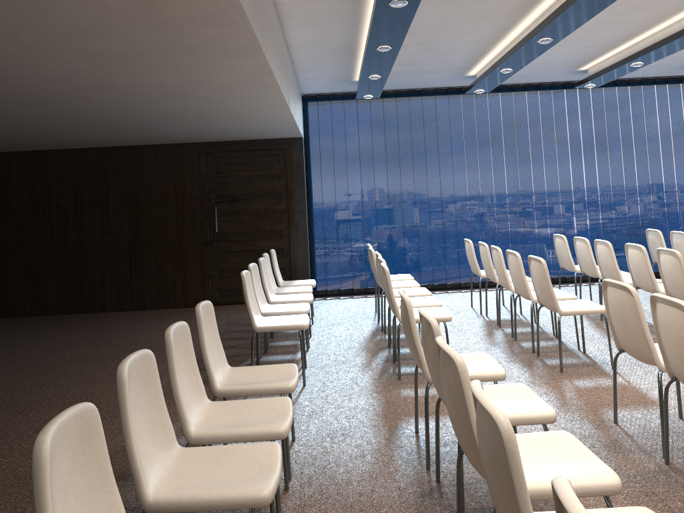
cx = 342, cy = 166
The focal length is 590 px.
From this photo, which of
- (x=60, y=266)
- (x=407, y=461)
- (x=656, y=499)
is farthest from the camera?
(x=60, y=266)

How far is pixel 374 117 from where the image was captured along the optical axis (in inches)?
360

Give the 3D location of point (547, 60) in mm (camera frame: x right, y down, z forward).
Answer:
(2695, -1386, 7682)

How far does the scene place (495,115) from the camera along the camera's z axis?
30.1 feet

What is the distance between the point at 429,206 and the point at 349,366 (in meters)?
4.29

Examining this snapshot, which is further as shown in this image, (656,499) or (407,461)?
(407,461)

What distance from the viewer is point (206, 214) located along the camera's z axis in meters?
8.78

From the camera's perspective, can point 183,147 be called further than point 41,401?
Yes

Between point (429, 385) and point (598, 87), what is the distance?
24.5 ft

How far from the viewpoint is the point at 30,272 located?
28.5 ft

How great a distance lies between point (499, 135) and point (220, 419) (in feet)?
24.0

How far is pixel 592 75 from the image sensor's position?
26.1 feet

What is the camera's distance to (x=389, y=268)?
29.6ft

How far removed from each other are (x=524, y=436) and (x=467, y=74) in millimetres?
6530

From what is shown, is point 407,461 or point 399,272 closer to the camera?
point 407,461

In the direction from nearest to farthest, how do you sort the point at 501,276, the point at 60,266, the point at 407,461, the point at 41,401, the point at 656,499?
the point at 656,499
the point at 407,461
the point at 41,401
the point at 501,276
the point at 60,266

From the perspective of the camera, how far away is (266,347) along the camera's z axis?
5838mm

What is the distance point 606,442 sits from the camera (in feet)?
10.8

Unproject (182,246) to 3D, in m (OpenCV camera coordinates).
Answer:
(-2.39, 1.20, 8.73)

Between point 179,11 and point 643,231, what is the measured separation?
837 centimetres

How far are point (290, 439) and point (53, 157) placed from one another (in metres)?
6.82

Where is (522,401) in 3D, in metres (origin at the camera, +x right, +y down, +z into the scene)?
(0.84, 1.10, 2.74)

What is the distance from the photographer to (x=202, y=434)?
250 centimetres
